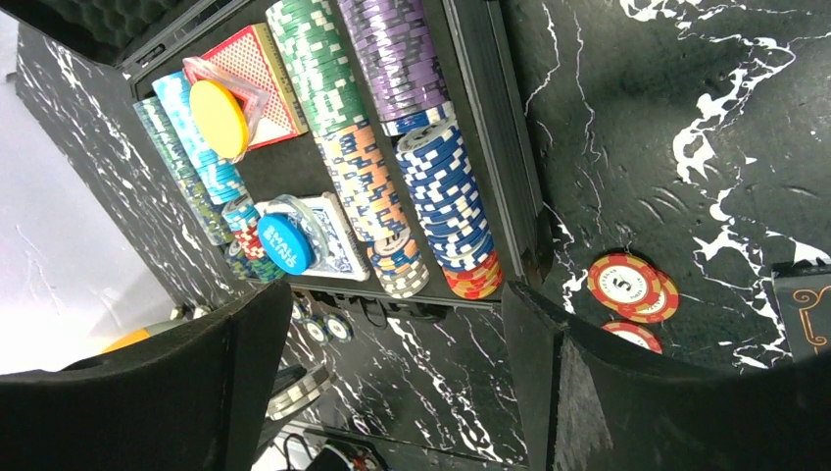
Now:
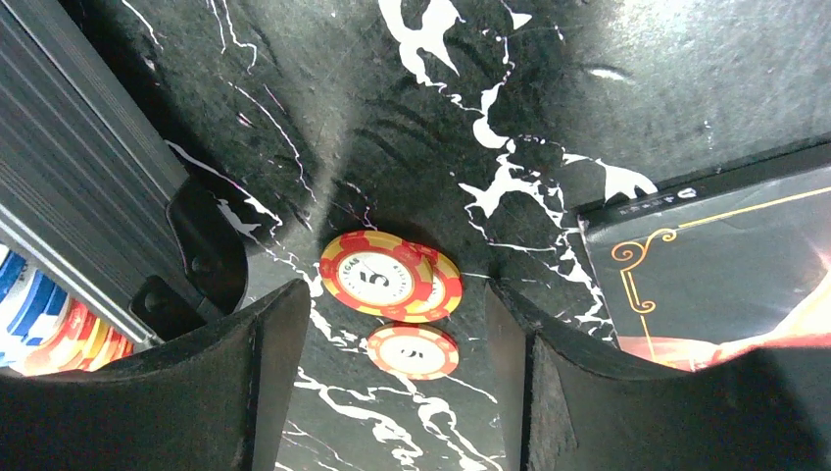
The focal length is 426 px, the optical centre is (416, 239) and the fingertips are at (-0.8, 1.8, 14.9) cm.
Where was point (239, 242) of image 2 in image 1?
[552, 248]
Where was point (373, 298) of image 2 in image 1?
[616, 297]
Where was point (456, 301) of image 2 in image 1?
[671, 311]
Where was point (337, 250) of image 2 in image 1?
[605, 262]
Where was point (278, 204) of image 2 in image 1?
[577, 230]
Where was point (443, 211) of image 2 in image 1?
[678, 251]
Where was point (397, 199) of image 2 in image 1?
[651, 239]
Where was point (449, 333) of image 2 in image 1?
[658, 336]
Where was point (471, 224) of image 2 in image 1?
[695, 262]
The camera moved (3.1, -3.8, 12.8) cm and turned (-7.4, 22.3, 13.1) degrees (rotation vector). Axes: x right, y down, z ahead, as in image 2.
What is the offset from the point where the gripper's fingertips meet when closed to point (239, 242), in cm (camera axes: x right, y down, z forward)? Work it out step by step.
In image 1: (552, 248)
Lens distortion: small
Corrected for the turn = (552, 248) rotated by (7.4, -22.3, -13.1) degrees = (376, 182)
Disparity in x = 376 - 239 = 137 px
Pixels from centre = 376 - 416 = -40 px
Depth = (focal length × move right - pixels from centre × move ahead) / disparity = (426 × 3.1 - (-40) × 12.8) / 137 = (1320.6 - (-512)) / 137 = 1832.6 / 137 = 13.4 cm
Right of the camera = (x - centre x) × depth / focal length = (239 - 416) × 13.4 / 426 = -5.6 cm
Down from the camera = (y - centre y) × depth / focal length = (242 - 239) × 13.4 / 426 = 0.1 cm
Offset = (right, down, depth) - fingertips = (-5.6, 0.1, 13.4) - (-0.8, 1.8, 14.9) = (-4.8, -1.7, -1.5) cm
Is that point where the fingertips would close? no
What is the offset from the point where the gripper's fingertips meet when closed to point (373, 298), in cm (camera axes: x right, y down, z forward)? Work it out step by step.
In image 1: (616, 297)
Lens distortion: small
Corrected for the turn = (616, 297) rotated by (7.4, -22.3, -13.1) degrees = (439, 214)
Disparity in y = 214 - 298 = -84 px
Pixels from centre = 214 - 239 = -25 px
Depth = (focal length × move down - pixels from centre × move ahead) / disparity = (426 × (-3.8) - (-25) × 12.8) / (-84) = (-1618.8 - (-320)) / (-84) = -1298.8 / (-84) = 15.5 cm
Right of the camera = (x - centre x) × depth / focal length = (373 - 416) × 15.5 / 426 = -1.6 cm
Down from the camera = (y - centre y) × depth / focal length = (298 - 239) × 15.5 / 426 = 2.1 cm
Offset = (right, down, depth) - fingertips = (-1.6, 2.1, 15.5) - (-0.8, 1.8, 14.9) = (-0.8, 0.3, 0.6) cm
Is that point where the fingertips would close? yes
